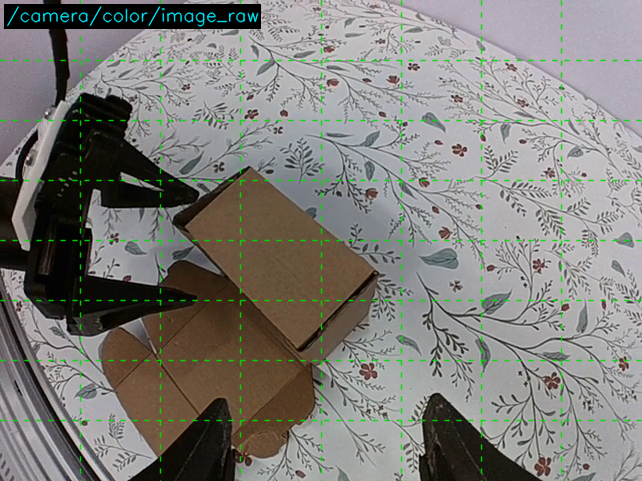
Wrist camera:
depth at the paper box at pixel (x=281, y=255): 190mm
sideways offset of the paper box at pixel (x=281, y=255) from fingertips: 23mm to the left
